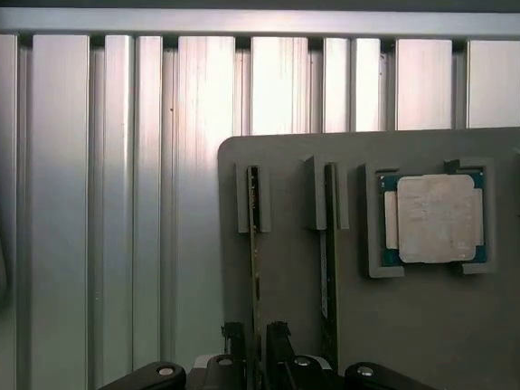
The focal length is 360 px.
the square silver processor at (436,219) breadth = 0.04 meters
the grey holder at (292,265) depth estimate = 0.19 meters
